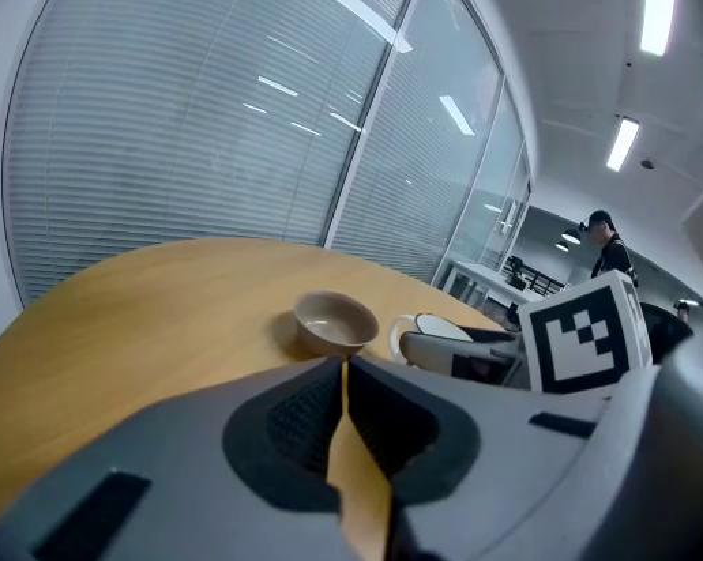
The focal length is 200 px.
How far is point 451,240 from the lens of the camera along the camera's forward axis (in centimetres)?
147.0

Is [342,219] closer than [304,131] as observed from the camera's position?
No

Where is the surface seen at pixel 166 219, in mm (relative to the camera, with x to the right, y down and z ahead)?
(-503, -156, 424)

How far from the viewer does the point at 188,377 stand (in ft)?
0.511

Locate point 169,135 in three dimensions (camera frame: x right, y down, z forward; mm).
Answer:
(-449, -351, 325)

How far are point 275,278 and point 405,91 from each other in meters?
0.897

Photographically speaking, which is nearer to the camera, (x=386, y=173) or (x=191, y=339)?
(x=191, y=339)

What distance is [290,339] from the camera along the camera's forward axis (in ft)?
0.863

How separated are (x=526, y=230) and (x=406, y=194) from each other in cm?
448.9

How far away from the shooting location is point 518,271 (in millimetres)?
2224

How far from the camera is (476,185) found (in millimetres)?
1350

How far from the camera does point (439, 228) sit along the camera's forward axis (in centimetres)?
130.1

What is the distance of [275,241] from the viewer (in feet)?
1.992

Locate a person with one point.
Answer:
(606, 253)

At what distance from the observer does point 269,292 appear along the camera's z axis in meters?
0.344

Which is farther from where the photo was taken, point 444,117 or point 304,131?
point 444,117

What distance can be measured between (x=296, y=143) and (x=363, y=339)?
599 mm

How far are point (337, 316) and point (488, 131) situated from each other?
5.655ft
